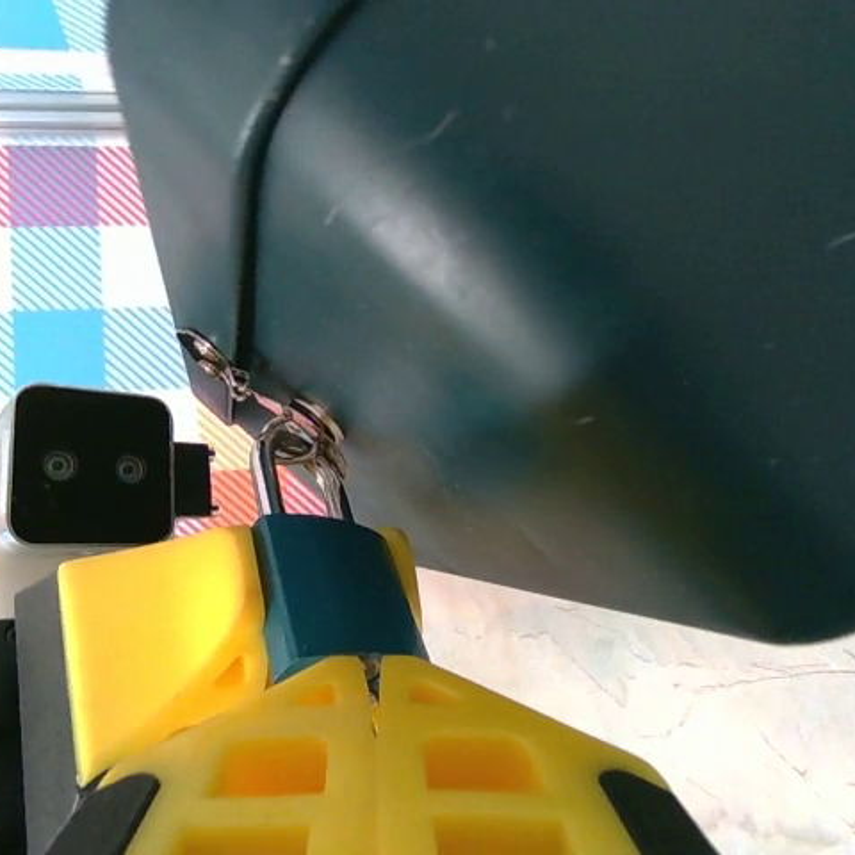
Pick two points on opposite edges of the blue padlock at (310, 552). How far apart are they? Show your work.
Real span ≈ 1.9 cm
Edges: (258, 563), (381, 539)
Apparent span = √((381 − 258)² + (563 − 539)²) = 125 px
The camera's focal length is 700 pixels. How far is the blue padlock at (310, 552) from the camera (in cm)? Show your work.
Depth = focal length × real span ÷ apparent span = 700 × 1.9 ÷ 125 = 10.6 cm
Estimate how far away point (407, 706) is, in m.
0.076
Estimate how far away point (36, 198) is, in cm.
71.4
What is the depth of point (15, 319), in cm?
69.6
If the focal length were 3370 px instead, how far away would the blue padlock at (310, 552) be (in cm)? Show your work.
Depth = focal length × real span ÷ apparent span = 3370 × 1.9 ÷ 125 = 51.2 cm
